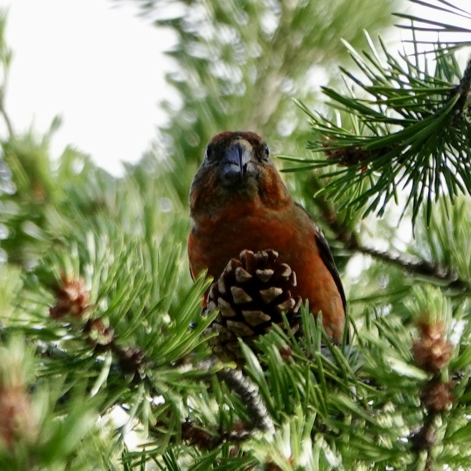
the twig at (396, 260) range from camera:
51.4 centimeters
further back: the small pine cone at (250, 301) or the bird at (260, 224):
the bird
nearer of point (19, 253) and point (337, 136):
point (337, 136)
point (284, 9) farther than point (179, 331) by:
27.5 centimeters
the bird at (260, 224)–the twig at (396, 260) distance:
8.4 centimeters
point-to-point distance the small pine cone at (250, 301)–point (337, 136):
7.6 centimeters
